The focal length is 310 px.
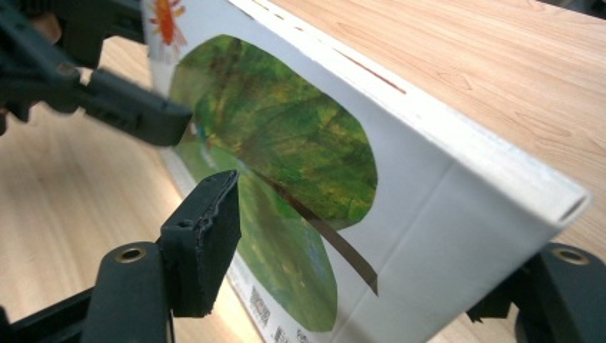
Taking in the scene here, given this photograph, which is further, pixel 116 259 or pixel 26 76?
pixel 26 76

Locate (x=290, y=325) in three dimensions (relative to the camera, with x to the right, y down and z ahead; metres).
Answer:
(-0.004, 0.064, 0.130)

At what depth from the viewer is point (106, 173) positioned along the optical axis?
21.6cm

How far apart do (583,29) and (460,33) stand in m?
0.112

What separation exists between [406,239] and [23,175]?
0.271 m

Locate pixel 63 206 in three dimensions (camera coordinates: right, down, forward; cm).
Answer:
(-15.6, 2.2, 20.1)

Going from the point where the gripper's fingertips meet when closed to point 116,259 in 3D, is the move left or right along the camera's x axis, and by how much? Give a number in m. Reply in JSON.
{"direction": "left", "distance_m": 0.046}

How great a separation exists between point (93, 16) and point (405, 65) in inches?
9.11

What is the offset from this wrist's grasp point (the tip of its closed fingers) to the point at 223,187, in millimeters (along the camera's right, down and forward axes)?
(-30, -4, -29)

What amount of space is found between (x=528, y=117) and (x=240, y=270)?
0.229 metres

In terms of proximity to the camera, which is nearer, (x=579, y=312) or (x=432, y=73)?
(x=579, y=312)

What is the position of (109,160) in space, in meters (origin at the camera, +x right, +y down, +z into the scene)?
(-0.140, -0.008, 0.224)

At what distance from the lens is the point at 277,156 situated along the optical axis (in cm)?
9.4

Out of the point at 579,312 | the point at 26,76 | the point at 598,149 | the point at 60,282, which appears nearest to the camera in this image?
the point at 579,312

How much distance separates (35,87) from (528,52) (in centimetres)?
35.3

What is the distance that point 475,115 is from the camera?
0.231 metres

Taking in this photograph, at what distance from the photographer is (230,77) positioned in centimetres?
11.5

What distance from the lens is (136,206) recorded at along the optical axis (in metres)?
0.198

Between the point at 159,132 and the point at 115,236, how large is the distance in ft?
0.295

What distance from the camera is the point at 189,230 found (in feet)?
0.213

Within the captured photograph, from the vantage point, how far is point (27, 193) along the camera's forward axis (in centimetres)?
20.9

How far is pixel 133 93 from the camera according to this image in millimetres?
125

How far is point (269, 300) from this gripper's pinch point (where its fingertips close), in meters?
0.061

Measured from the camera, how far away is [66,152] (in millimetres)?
232

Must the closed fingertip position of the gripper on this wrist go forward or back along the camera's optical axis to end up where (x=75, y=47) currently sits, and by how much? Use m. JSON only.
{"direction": "forward", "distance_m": 0.057}

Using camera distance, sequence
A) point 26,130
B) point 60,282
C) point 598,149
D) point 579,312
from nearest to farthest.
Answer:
point 579,312 < point 60,282 < point 598,149 < point 26,130

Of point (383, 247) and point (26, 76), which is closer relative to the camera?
point (383, 247)
